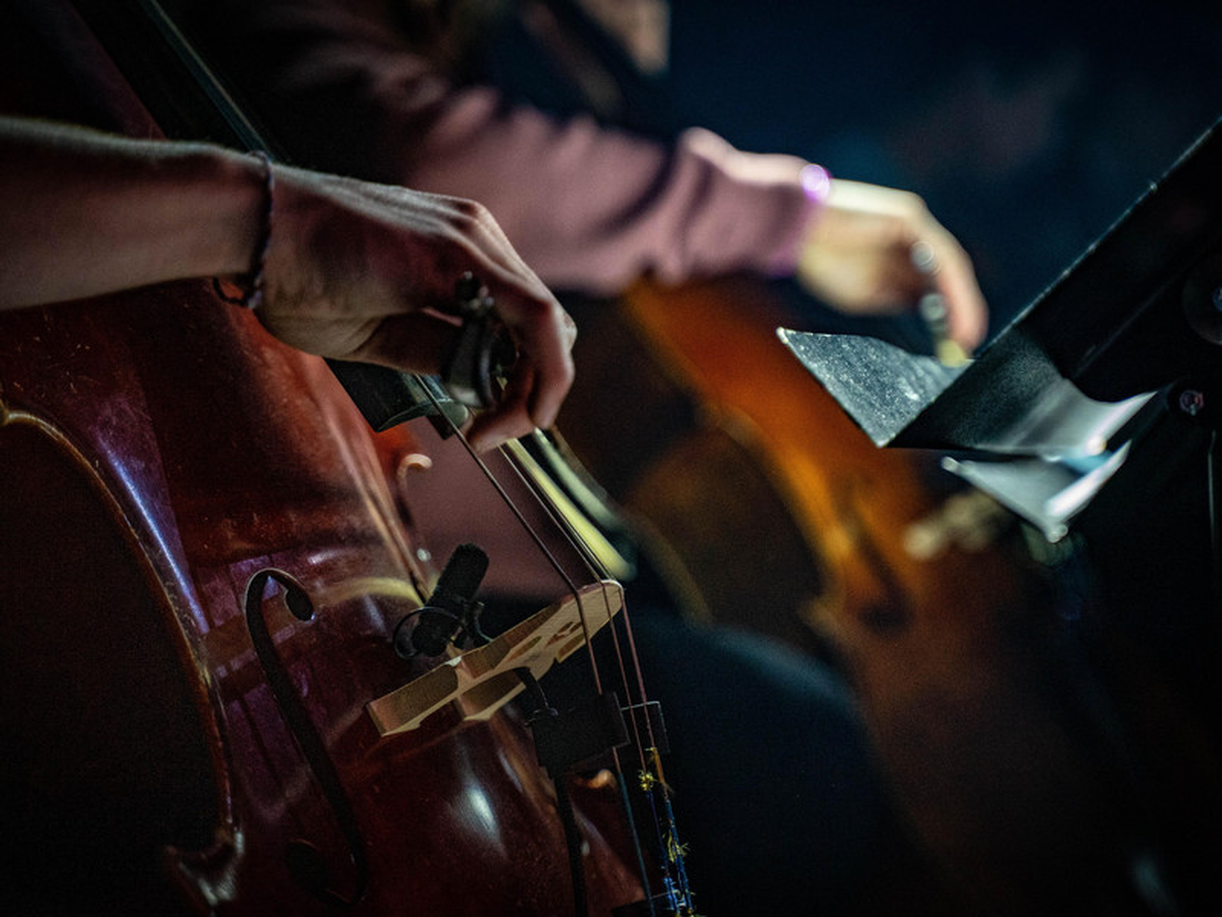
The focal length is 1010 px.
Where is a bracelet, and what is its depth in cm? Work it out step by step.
Pixel: (261, 249)
Opposite edges: (243, 307), (271, 158)
Size in the image = √((271 − 243)² + (307 − 158)²) = 152 px
Real size ≈ 5.8 cm
Depth = focal length × real size / size in the image = 1010 × 5.8 / 152 = 38.5 cm
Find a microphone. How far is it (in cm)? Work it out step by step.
Pixel: (449, 601)
Opposite edges: (420, 653), (478, 546)
Size in the image = √((478 − 420)² + (653 − 546)²) = 122 px
Real size ≈ 5.2 cm
Depth = focal length × real size / size in the image = 1010 × 5.2 / 122 = 43.0 cm
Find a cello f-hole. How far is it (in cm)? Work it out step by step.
Pixel: (309, 749)
Opposite edges: (266, 569), (342, 905)
Size in the image = √((342 − 266)² + (905 − 569)²) = 344 px
Real size ≈ 13.5 cm
Depth = focal length × real size / size in the image = 1010 × 13.5 / 344 = 39.6 cm
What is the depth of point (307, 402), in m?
0.492
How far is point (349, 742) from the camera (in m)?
0.404
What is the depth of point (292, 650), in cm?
40.9
